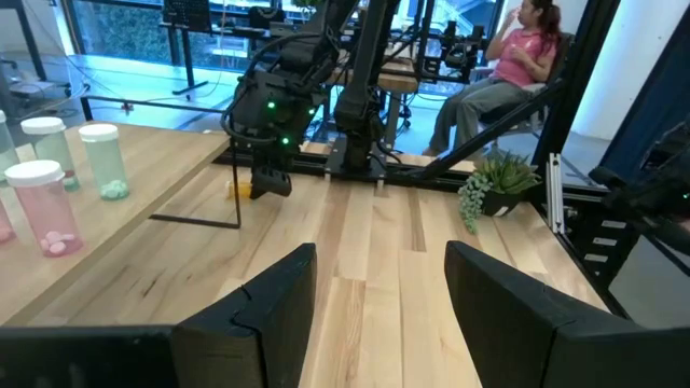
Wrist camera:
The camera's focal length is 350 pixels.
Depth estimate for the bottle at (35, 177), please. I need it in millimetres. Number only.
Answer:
219
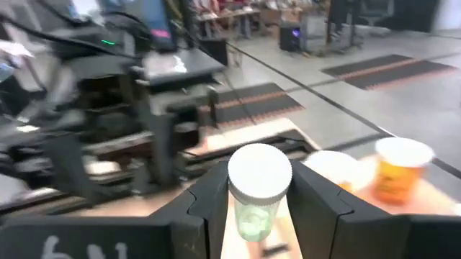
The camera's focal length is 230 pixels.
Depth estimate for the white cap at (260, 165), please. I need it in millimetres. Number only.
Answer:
96
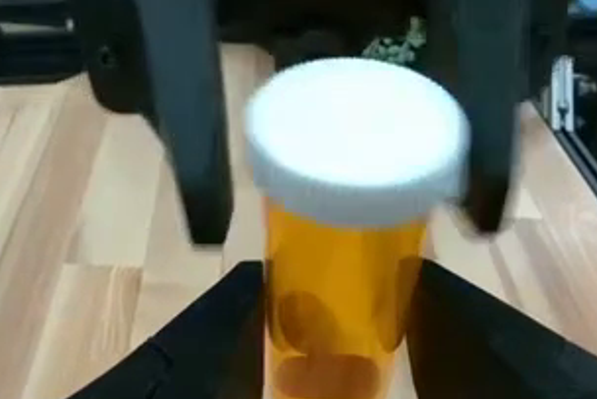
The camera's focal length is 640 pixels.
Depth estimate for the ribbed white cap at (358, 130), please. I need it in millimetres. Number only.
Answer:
76
